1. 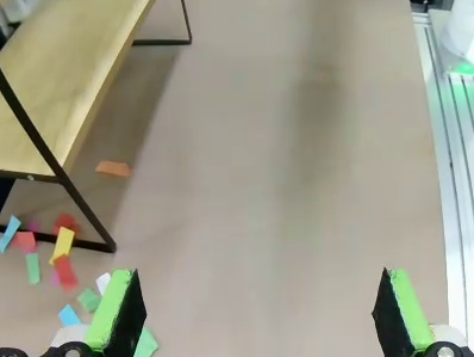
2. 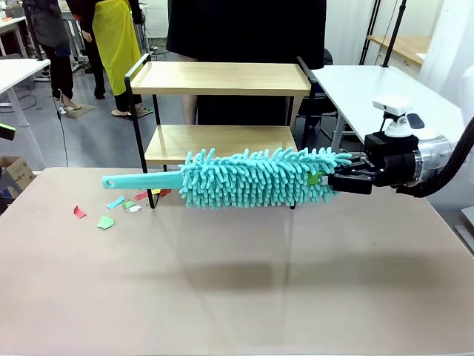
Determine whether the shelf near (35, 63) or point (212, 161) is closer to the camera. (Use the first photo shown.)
the shelf near (35, 63)
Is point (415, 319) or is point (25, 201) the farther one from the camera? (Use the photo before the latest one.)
point (25, 201)
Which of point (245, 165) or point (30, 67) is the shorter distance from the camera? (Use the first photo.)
point (30, 67)
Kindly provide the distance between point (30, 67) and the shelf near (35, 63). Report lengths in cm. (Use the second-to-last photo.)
0.8 cm
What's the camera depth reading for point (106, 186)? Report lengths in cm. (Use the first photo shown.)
57.5 cm
